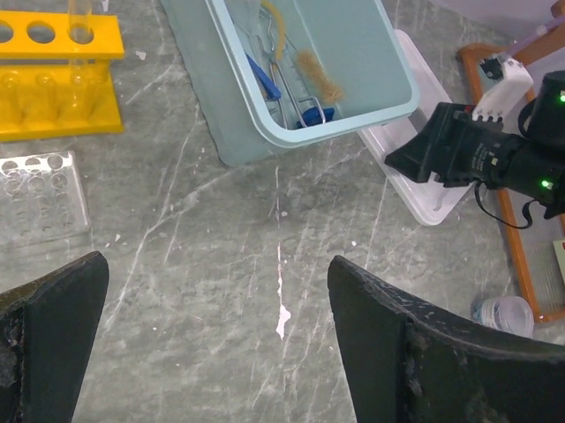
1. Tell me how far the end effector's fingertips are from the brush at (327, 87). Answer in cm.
40.4
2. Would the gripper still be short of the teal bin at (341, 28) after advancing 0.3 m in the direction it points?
Yes
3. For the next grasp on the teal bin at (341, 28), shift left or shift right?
right
